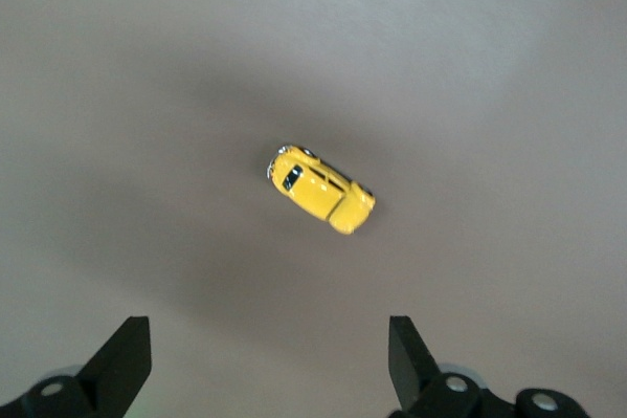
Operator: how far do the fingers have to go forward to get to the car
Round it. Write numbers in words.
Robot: twenty-one centimetres
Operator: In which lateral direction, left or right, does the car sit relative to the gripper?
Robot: right
